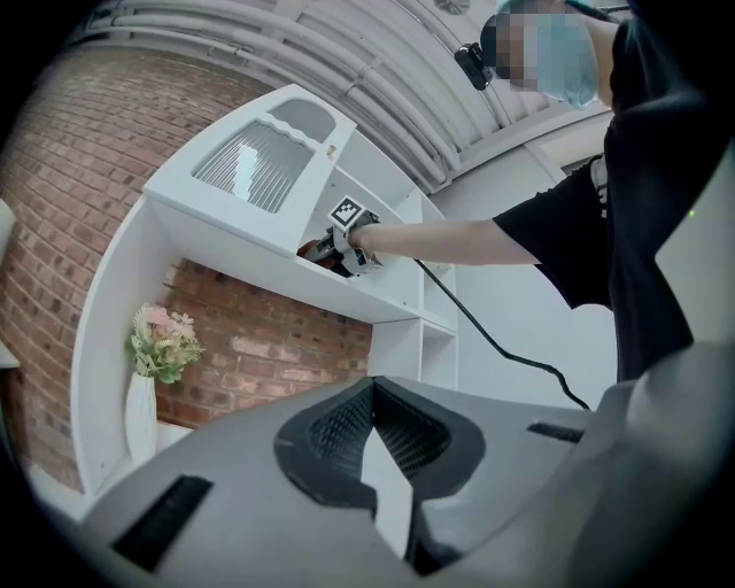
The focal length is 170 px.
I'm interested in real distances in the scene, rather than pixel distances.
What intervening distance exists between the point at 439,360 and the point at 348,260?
61.5 cm

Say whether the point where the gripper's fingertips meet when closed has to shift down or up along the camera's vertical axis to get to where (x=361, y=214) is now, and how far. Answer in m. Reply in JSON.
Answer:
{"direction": "up", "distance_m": 0.207}

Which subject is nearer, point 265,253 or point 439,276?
point 265,253

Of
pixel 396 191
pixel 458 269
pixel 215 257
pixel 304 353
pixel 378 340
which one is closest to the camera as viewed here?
pixel 215 257

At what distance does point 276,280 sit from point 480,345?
1083 mm

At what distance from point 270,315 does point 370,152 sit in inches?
30.00

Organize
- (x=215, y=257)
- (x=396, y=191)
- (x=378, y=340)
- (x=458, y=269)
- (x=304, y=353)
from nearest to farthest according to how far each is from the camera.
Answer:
(x=215, y=257) < (x=304, y=353) < (x=378, y=340) < (x=396, y=191) < (x=458, y=269)

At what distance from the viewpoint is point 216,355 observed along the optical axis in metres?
0.394

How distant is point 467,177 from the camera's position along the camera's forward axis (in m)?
1.354

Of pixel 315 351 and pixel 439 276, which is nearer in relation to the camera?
pixel 315 351

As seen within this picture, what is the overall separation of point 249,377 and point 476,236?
2.217 feet

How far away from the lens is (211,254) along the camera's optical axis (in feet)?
1.019

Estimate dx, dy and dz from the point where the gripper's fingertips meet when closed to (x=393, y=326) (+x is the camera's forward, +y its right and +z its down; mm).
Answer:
(505, 80, 72)

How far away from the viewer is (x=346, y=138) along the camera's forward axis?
1.504ft

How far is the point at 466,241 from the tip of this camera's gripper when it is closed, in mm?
260

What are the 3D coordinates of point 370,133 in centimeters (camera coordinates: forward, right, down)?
(102.2, 1.2, -117.2)

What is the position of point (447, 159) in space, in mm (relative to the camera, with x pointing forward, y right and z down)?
(1087, 609, -1035)

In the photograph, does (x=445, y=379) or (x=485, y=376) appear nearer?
(x=445, y=379)

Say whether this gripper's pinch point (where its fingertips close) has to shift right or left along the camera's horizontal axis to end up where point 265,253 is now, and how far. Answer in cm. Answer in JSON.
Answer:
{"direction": "left", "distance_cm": 19.5}

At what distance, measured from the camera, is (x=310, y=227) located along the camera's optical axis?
0.606 meters

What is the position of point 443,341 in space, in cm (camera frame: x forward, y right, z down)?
(72.0, 33.3, 22.0)

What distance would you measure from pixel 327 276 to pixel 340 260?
2.53 inches

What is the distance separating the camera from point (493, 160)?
3.838 feet

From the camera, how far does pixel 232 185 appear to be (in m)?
0.234

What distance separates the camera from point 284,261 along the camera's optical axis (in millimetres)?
307

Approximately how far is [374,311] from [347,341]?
244 millimetres

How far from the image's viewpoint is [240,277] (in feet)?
1.374
